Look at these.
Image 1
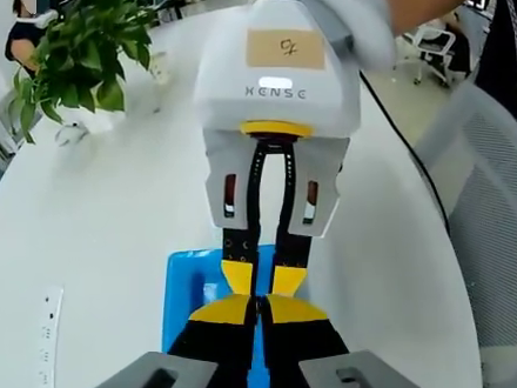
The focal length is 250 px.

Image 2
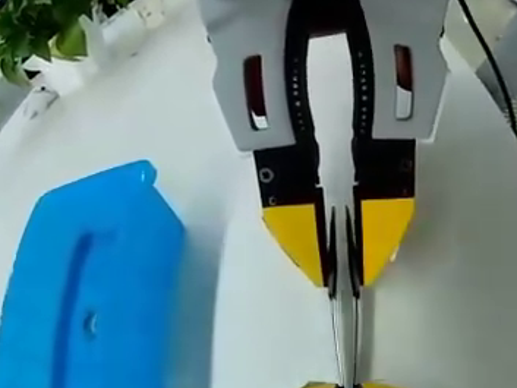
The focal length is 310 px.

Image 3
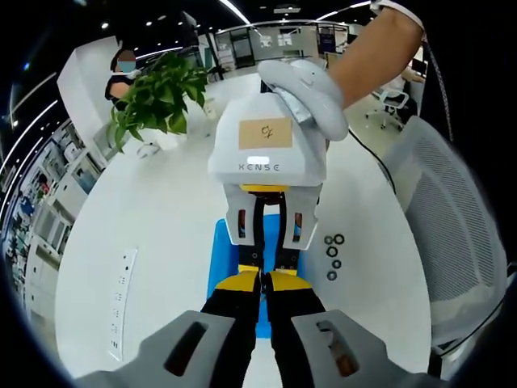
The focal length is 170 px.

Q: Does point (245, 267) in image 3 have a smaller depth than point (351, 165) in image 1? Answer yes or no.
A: yes
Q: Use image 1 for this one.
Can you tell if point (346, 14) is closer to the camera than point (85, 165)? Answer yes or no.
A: yes
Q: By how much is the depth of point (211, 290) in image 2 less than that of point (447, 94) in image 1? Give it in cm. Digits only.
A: 142.5
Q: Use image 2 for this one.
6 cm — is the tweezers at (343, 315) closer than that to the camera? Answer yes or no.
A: no
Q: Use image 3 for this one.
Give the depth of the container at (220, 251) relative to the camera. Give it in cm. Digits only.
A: 23.3
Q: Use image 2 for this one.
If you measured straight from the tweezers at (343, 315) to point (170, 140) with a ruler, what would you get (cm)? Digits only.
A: 20.4
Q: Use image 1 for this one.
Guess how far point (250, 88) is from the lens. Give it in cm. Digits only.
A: 7.3
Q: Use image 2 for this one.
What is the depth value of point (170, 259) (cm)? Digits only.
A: 17.1
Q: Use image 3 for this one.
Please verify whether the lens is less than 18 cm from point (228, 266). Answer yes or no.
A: no
